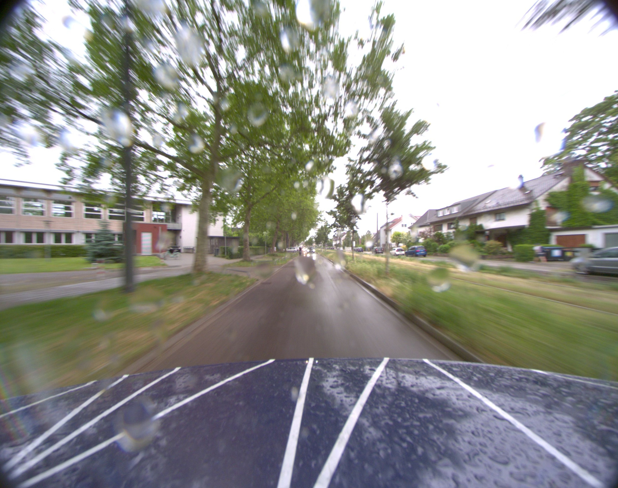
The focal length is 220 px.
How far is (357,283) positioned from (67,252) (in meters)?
27.5

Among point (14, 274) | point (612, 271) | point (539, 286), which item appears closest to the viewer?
point (539, 286)

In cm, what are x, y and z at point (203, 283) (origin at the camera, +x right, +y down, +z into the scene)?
(-422, 159, 892)

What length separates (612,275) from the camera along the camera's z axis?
11258 millimetres

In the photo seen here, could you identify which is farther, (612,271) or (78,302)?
(612,271)

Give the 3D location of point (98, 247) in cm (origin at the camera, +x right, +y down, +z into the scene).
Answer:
(-1671, 27, 1783)

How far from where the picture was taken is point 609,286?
783 centimetres

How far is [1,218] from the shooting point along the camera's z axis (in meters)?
25.4

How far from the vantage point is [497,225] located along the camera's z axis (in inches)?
1145

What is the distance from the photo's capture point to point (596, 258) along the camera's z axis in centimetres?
1181

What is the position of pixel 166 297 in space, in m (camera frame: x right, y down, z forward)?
(-4.26, 1.60, 6.70)

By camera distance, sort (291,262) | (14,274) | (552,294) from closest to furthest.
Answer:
(552,294)
(14,274)
(291,262)

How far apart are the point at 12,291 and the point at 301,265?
48.7 feet

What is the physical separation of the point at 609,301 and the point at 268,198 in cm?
2387

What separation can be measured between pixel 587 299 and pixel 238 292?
11555 mm

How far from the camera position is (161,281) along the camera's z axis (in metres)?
9.59

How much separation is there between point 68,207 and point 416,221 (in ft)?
251

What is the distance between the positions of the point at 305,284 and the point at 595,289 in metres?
10.9

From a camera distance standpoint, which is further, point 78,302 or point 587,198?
point 587,198

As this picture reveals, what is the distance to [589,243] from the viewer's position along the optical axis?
20536mm

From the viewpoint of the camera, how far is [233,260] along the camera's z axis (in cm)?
2561

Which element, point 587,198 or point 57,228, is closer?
point 587,198

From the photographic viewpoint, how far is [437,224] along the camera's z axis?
42836mm
